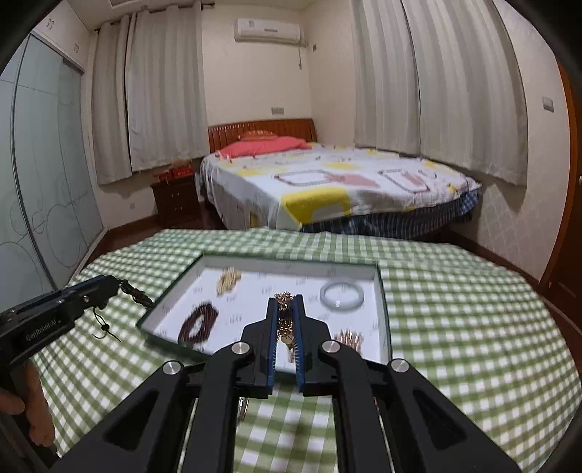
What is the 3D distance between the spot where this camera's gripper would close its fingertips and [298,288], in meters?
0.237

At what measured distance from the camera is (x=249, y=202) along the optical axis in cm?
80.9

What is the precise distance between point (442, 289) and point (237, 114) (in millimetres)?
2719

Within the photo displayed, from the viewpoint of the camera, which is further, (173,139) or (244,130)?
(244,130)

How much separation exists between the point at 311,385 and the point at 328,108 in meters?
2.904

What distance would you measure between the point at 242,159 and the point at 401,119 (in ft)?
4.514

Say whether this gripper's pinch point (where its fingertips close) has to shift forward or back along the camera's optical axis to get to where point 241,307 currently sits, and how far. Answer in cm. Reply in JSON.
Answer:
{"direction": "forward", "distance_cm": 20.5}

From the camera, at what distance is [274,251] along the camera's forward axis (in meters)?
0.461

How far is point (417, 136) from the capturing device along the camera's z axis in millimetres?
1376

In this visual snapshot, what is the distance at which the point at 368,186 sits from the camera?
28.39 inches

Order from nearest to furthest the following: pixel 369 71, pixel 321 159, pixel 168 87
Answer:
pixel 321 159
pixel 369 71
pixel 168 87

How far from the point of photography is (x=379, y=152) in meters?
1.697

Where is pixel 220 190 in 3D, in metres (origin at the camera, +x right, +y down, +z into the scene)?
(-0.402, -0.379, 1.356)

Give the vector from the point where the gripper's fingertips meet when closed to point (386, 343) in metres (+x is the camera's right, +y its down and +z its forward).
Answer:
(0.118, 0.073, 0.094)

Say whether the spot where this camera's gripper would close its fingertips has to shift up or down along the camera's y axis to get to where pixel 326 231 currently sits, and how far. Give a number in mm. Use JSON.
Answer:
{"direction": "up", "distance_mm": 90}

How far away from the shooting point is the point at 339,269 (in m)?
0.369

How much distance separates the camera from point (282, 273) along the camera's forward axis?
0.398 meters

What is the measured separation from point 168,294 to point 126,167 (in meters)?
2.317

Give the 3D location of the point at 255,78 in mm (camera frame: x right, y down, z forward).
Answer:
(-344, -2117, 2137)

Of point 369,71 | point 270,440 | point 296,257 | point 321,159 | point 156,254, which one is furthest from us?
point 369,71

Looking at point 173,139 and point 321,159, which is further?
point 173,139

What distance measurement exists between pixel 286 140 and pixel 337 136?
0.669m

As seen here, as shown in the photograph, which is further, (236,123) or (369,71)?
(236,123)

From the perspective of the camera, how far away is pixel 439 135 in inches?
45.46

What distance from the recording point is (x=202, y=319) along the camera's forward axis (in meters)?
0.303

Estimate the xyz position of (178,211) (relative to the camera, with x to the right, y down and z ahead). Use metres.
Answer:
(-1.076, -0.390, 2.087)

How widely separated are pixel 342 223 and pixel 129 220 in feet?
8.316
